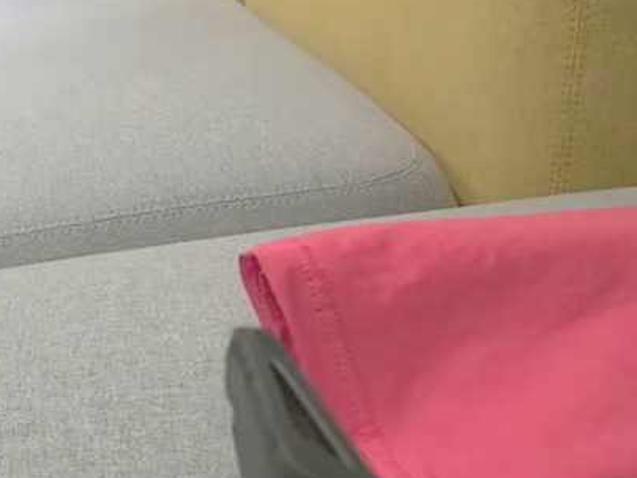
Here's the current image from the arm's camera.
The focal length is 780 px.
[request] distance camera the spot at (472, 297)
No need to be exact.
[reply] About 0.25 m
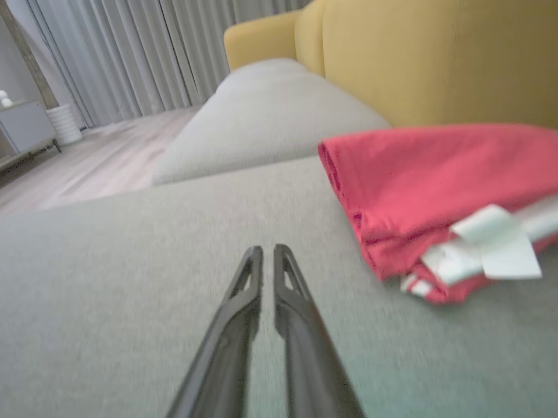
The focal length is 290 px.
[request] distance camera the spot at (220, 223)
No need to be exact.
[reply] About 0.28 m
